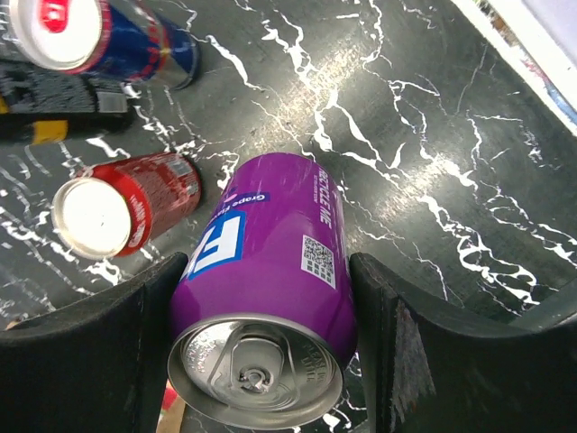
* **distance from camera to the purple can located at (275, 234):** 11.6 cm
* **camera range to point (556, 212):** 29.5 cm
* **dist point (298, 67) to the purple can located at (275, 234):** 21.9 cm
